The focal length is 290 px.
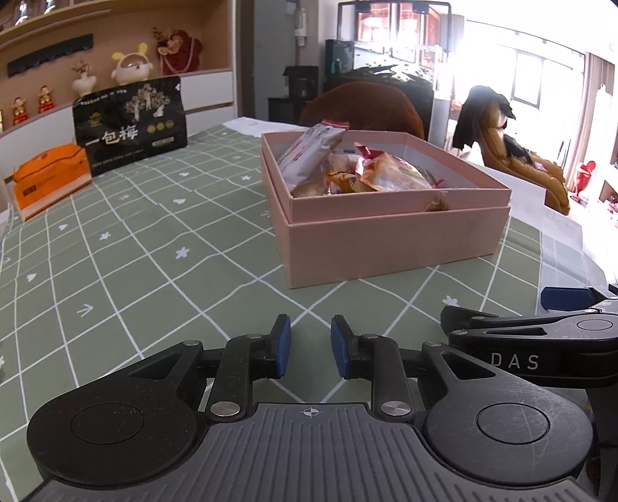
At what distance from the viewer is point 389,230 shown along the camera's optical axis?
194mm

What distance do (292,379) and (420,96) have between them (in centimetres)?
211.2

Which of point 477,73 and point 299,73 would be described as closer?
point 299,73

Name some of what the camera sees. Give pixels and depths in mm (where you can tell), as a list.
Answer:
- glossy black pouch [131, 124]: 450 mm
- matte sage-green cloth [128, 267]: 216 mm
- orange carton [50, 174]

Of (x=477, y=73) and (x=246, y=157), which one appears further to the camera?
(x=477, y=73)

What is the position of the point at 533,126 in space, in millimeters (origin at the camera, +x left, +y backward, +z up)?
(-3171, -2870, 1823)

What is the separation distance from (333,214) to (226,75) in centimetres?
149.7

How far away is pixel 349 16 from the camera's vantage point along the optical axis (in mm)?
2007

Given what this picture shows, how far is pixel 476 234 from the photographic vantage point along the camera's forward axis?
0.220m

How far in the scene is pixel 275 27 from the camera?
2.229 metres

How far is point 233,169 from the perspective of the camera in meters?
0.406

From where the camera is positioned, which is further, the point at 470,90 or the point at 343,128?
the point at 470,90

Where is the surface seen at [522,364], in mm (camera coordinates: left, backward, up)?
(-88, -90, -45)

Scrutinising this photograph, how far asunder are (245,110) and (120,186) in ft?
10.170

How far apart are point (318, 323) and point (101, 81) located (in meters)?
1.576

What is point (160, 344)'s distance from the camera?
0.514 ft

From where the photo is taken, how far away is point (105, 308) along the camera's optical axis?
17.5 cm

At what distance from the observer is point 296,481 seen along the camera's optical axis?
0.040 m
